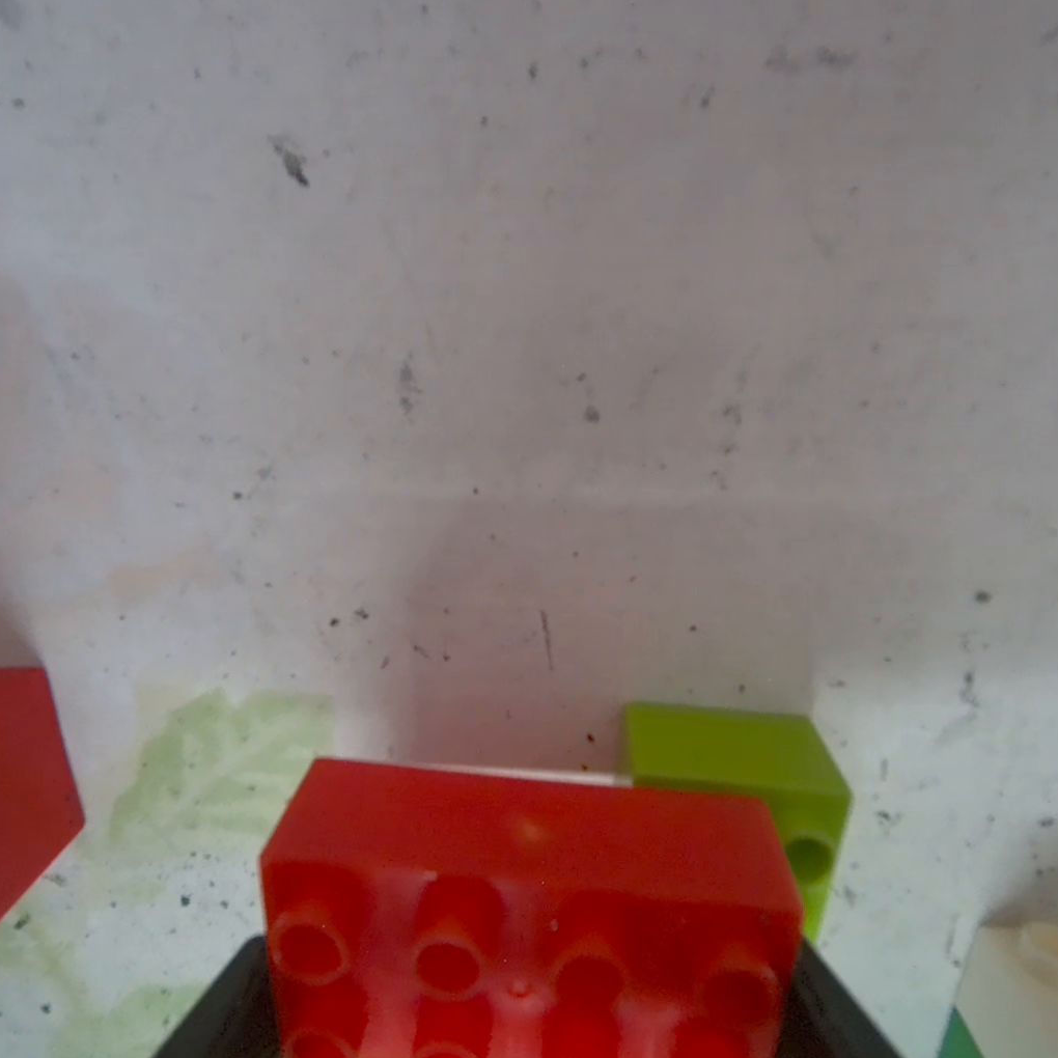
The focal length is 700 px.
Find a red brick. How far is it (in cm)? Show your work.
Pixel: (522, 873)
Edges: (267, 922), (793, 971)
Size in the image = sqrt((793 - 267)^2 + (971 - 922)^2) = 528 px
Actual size ≈ 6.1 cm
Distance from the camera = focal length * actual size / size in the image = 700 * 6.1 / 528 = 8.1 cm
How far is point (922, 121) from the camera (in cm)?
8.9
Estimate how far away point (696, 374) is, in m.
0.101
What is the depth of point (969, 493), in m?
0.104
